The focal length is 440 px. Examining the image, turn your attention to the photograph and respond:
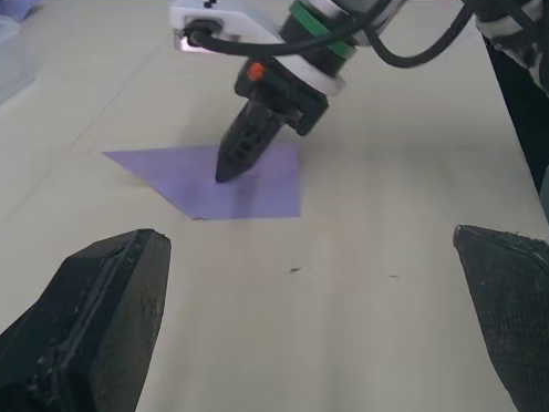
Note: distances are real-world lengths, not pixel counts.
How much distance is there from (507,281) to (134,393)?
69mm

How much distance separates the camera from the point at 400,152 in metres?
0.36

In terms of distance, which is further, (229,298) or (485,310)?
(229,298)

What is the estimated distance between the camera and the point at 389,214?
31.1 cm

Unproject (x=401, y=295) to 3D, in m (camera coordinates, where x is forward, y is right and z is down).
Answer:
(0.258, 0.075, 0.053)

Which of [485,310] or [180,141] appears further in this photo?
[180,141]

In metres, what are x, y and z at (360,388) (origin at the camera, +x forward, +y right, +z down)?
(0.218, 0.043, 0.091)

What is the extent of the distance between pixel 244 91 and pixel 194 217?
0.324 ft

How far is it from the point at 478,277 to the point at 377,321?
0.539 ft

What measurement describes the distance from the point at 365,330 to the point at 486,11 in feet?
0.68

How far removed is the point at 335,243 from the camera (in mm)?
294

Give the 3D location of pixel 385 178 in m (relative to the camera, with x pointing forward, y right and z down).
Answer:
(0.341, 0.087, -0.021)

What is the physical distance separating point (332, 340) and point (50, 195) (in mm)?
261

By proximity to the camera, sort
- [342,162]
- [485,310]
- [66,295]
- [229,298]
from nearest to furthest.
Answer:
[66,295], [485,310], [229,298], [342,162]

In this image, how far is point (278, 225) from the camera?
0.31 metres

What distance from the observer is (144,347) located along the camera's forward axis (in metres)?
0.08

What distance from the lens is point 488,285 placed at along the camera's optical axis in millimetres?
86

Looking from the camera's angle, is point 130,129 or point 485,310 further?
point 130,129

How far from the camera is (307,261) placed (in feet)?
0.93

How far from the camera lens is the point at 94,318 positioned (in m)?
0.06

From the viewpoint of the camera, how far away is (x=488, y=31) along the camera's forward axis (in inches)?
11.09

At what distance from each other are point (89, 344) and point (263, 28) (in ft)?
0.80

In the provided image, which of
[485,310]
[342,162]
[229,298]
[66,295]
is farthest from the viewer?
[342,162]
